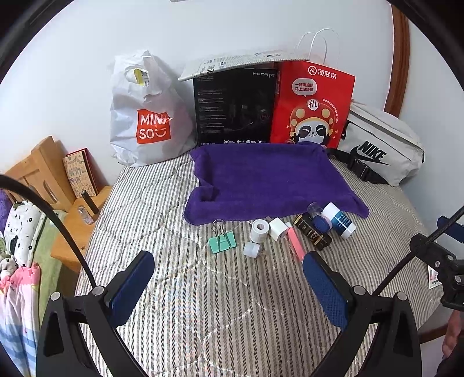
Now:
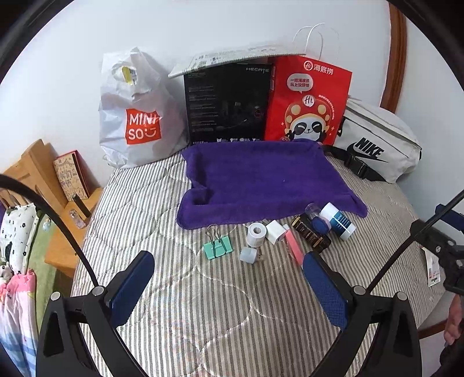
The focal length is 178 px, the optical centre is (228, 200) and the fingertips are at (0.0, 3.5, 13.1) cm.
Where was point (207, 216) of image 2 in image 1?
[213, 213]
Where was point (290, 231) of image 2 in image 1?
[292, 228]
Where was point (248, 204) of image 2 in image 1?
[253, 203]
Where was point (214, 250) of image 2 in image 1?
[218, 244]
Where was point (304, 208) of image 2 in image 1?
[307, 207]
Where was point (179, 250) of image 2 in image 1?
[185, 244]
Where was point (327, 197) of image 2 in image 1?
[329, 198]
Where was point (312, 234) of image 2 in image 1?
[313, 232]
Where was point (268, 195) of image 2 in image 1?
[272, 194]
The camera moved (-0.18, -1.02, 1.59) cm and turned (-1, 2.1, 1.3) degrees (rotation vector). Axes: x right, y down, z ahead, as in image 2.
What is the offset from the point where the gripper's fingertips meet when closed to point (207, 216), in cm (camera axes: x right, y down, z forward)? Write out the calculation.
Match in image 1: (213, 213)
Lens distortion: small
With the camera's turn undone = (213, 213) rotated by (1, -2.1, -1.3) degrees = (207, 210)
Parallax in y = 210 - 216 = -6 px, too small to triangulate
Depth by eye ≈ 29.6 cm
Right of the camera = (x - centre x) * depth / focal length = (207 - 228) * 29.6 / 178 = -3.5 cm
Down from the camera = (y - centre y) * depth / focal length = (216 - 200) * 29.6 / 178 = 2.7 cm
From the fingertips = (right, down, depth) - fingertips = (-3.5, 2.7, 29.6) - (0.0, 3.5, 13.1) = (-3.5, -0.8, 16.5) cm
Would the fingertips close on that exact spot? no
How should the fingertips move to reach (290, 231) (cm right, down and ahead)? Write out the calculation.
Match in image 1: (292, 228)
Lens distortion: small
With the camera's turn undone = (292, 228) rotated by (1, -2.1, -1.3) degrees = (285, 223)
Parallax in y = 223 - 231 = -8 px, too small to triangulate
Depth by eye ≈ 28.1 cm
Right of the camera ≈ 10.3 cm
Down from the camera ≈ 5.1 cm
From the fingertips = (right, down, depth) - fingertips = (10.3, 5.1, 28.1) - (0.0, 3.5, 13.1) = (10.3, 1.6, 15.0) cm
Would the fingertips close on that exact spot? no
